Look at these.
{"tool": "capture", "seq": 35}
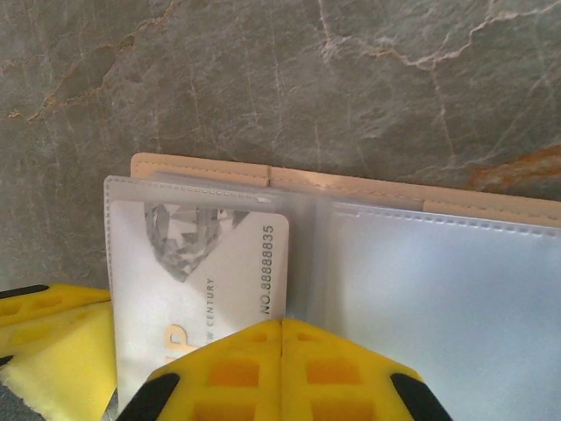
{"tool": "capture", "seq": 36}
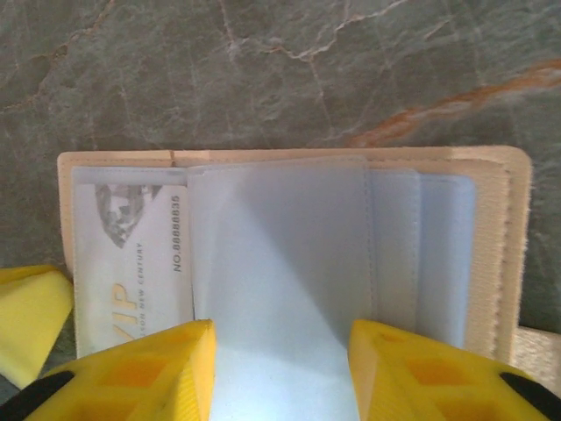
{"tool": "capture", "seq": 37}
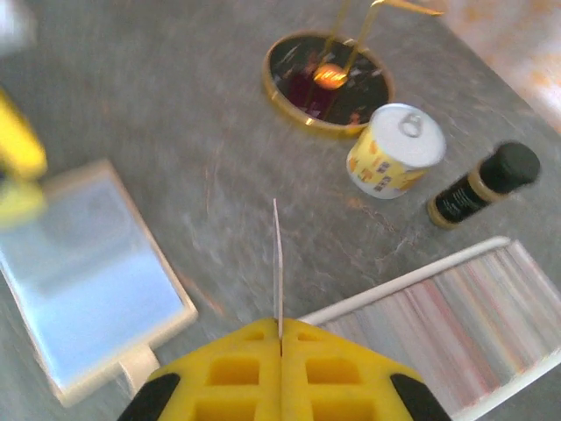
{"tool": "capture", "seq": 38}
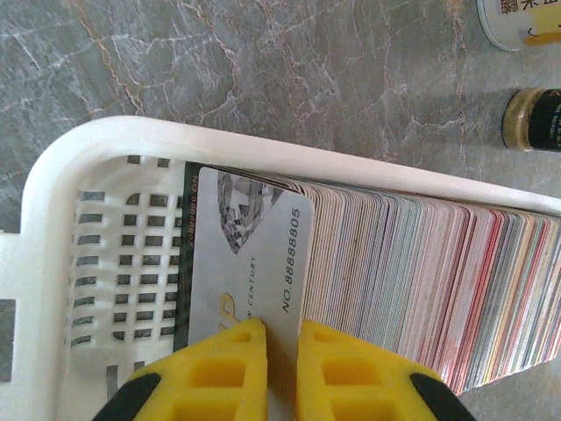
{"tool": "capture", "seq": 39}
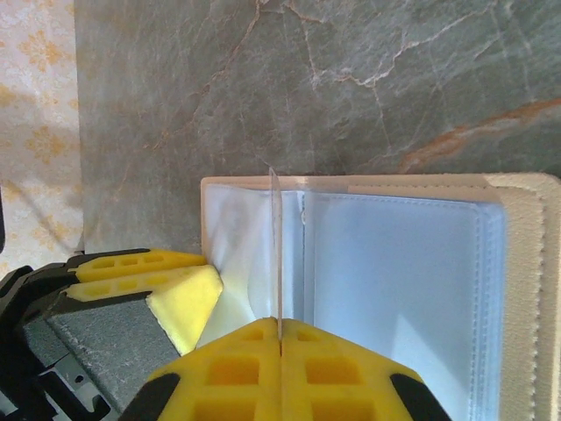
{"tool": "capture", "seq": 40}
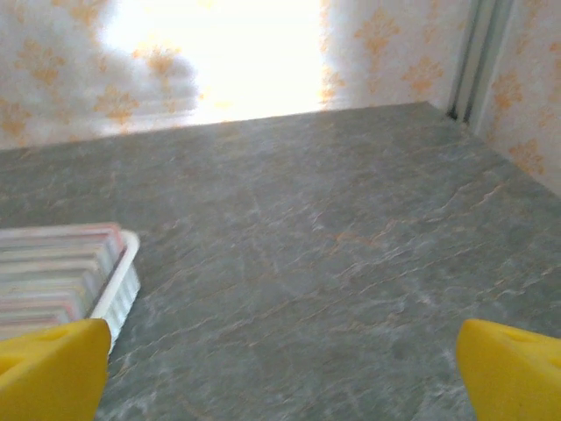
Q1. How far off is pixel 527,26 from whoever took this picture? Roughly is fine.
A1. around 0.39 meters

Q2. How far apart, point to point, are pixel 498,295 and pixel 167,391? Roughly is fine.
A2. around 0.22 meters

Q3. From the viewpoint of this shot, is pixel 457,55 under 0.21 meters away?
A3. nope

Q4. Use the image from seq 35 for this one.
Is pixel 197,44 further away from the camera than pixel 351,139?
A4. yep

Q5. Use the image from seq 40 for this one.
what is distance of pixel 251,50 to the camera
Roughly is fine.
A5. around 0.44 meters

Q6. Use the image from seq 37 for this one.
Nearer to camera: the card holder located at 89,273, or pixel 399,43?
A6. the card holder located at 89,273

